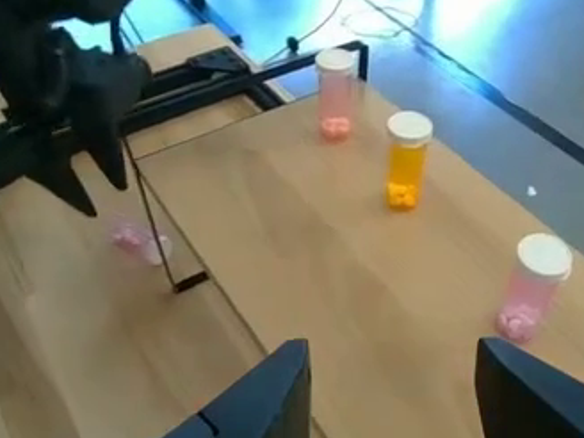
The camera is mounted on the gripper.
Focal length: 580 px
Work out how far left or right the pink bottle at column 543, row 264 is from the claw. Right: 8 cm.
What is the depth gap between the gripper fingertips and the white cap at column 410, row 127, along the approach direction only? 25 cm.
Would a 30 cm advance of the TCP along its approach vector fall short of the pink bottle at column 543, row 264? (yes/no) No.
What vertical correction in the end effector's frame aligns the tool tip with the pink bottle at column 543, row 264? Down: 4 cm.
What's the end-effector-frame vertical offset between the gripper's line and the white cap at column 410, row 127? Up: 1 cm.
